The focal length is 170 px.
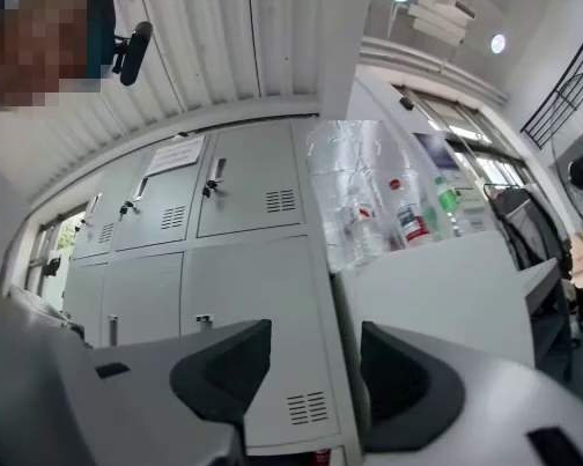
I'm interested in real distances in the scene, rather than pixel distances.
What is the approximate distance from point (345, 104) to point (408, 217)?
53.54 inches

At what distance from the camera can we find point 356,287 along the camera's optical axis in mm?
274

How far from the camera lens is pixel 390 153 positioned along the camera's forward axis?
601 mm

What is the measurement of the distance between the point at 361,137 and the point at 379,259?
1.902 ft

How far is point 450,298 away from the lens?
0.246 meters

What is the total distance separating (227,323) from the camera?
1.030 ft

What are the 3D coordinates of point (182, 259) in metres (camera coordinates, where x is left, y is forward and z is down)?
(0.256, 0.381, 0.060)

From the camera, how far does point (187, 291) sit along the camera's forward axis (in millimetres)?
348

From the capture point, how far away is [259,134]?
0.553 meters

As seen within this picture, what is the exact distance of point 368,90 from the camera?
5.541ft

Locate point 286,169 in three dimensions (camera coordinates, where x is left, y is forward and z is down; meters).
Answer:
(0.017, 0.482, -0.180)

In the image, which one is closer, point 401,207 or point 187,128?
point 401,207

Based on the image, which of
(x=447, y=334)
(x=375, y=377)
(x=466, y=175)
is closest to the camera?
(x=375, y=377)

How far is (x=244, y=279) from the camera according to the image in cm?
35.2

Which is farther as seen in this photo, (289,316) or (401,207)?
(401,207)

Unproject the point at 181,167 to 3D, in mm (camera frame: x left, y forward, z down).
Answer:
(368, 524, -215)

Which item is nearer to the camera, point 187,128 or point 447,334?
point 447,334

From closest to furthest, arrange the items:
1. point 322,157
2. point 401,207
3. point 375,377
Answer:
point 375,377, point 401,207, point 322,157

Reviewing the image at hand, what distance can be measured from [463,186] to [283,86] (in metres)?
1.743

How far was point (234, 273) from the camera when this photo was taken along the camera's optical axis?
35.8cm

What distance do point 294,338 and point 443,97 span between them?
528.5cm

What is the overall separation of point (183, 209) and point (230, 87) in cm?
147.4

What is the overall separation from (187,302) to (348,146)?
0.664m
